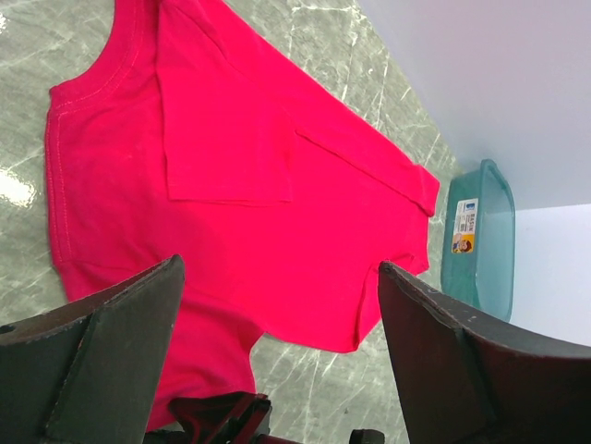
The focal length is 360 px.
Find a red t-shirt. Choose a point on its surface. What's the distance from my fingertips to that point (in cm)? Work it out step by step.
Where the fingertips would meet: pixel (279, 267), depth ≈ 14.9 cm
Red t-shirt: pixel (196, 147), depth ≈ 38.4 cm
Forward = object depth - fingertip depth = 38.4 - 14.9 = 23.5 cm
Right of the fingertips ≈ -9.8 cm
Down from the fingertips ≈ -9.9 cm
Total distance = √(forward² + right² + down²) = √(23.5² + (-9.8)² + (-9.9)²) = 27.3 cm
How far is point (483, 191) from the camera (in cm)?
78.6
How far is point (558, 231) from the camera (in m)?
0.901
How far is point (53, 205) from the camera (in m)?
0.290
